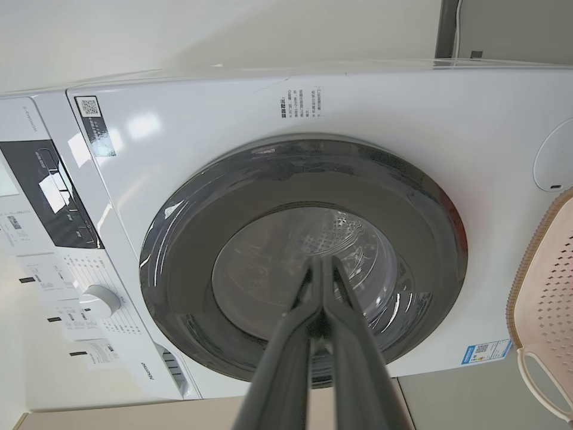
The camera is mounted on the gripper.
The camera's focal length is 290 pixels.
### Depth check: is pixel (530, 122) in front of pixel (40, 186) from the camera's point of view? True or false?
True

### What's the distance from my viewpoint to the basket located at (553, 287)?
33.0 cm

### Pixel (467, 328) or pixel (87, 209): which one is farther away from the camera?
Pixel (467, 328)

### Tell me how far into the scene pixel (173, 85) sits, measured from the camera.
29.8 cm

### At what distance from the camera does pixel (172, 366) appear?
50.1 cm

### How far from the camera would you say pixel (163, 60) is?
58.9 cm

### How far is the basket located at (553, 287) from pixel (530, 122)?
21.2 cm

